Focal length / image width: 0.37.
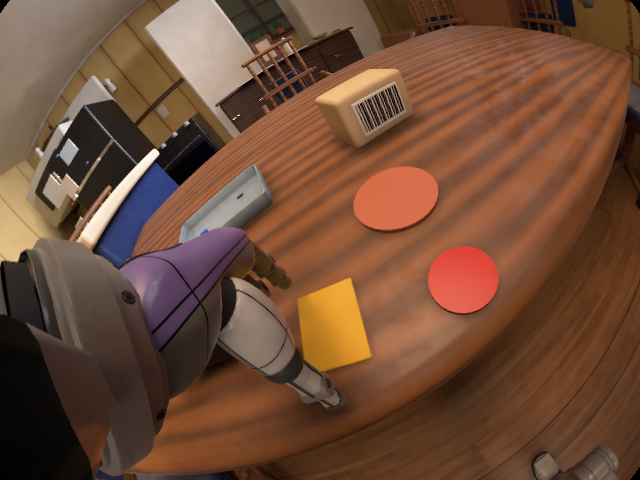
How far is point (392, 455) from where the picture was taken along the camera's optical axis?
1.819 ft

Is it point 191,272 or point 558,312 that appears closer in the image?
point 191,272

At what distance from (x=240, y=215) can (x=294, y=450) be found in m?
0.328

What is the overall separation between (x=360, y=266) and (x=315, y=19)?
10.730 feet

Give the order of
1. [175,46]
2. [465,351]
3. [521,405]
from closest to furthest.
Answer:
[465,351] → [521,405] → [175,46]

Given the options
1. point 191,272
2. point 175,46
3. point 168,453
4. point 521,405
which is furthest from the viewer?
point 175,46

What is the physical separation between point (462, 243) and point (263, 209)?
29.4 centimetres

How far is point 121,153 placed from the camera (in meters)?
1.816

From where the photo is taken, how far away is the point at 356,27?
2203 mm

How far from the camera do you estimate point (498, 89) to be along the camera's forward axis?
28.6cm

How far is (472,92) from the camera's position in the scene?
1.031 ft

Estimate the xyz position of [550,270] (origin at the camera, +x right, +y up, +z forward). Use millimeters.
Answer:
(198, -26, 133)

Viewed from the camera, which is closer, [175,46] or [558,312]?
[558,312]

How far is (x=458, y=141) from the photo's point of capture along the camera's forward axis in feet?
0.853

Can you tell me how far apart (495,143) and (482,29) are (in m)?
1.078

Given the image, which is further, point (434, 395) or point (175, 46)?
point (175, 46)

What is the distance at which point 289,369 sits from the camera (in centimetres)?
9.7

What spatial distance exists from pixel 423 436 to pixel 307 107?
1.154m

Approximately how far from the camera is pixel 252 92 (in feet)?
6.870

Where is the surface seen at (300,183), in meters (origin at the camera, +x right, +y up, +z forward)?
(-0.032, 0.091, 0.375)

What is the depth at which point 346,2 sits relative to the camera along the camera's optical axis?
6.342 ft

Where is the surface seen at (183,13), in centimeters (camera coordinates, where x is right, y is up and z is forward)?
(-154.4, 256.2, 145.3)

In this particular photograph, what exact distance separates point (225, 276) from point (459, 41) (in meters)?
1.053
